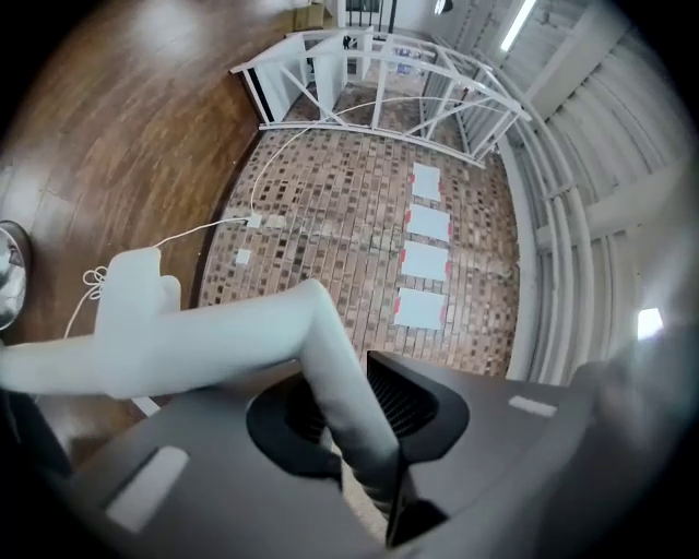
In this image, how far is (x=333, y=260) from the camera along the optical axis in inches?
36.35

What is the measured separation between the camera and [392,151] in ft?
3.420

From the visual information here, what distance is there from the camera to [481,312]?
91.0cm

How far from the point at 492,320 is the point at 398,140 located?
1.498 meters

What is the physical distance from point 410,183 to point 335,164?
0.524m

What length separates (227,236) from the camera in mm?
921

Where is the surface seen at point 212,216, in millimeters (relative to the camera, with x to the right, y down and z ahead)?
(-973, -401, 917)

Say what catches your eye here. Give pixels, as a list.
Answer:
- white handle (186,339)

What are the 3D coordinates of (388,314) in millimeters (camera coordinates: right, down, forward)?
(201, 228, 892)

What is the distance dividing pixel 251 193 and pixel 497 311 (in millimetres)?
1880

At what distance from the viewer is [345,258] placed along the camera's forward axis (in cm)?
92.7

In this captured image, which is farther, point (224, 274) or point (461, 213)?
point (461, 213)

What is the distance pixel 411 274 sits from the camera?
3.039ft

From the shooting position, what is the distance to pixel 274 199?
3.161 ft

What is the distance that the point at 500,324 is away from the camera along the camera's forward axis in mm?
903

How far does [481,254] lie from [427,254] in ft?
1.402

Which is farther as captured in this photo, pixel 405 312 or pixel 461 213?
pixel 461 213
